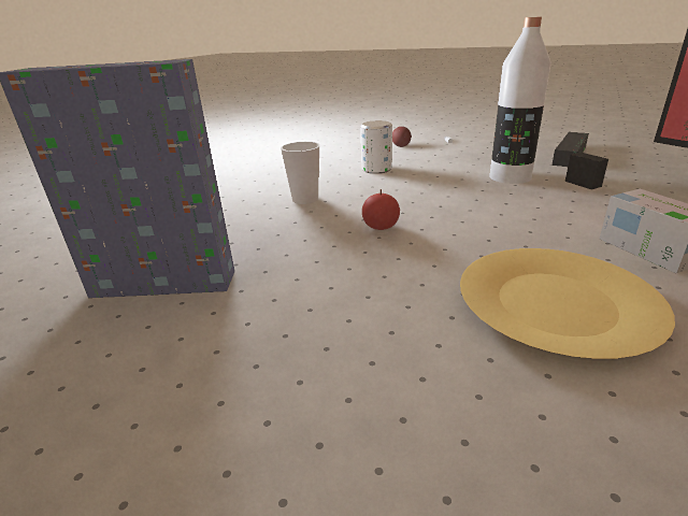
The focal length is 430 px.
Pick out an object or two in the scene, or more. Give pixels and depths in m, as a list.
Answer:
- cup (302, 170): 0.830 m
- bottle (520, 106): 0.843 m
- box (127, 173): 0.514 m

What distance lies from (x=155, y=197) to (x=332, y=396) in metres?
0.324

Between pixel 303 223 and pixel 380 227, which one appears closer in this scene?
pixel 380 227

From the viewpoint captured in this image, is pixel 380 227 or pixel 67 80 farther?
pixel 380 227

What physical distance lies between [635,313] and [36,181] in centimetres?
131.2

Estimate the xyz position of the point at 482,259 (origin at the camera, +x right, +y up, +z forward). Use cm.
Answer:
(19.6, -0.2, 60.7)

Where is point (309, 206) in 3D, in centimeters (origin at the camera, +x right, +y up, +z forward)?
(-7.0, 10.2, 85.8)

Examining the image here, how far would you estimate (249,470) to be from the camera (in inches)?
14.01

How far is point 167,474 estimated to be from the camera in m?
0.356

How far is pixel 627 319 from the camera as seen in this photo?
49.2cm

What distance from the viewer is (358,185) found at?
955 mm

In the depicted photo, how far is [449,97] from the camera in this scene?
6.293 feet

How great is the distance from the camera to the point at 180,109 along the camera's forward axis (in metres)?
0.479

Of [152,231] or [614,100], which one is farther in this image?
[614,100]

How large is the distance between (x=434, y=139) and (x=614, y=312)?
0.879 metres

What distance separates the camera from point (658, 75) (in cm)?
217.9

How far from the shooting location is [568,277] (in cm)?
57.9

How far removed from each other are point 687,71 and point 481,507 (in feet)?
2.602
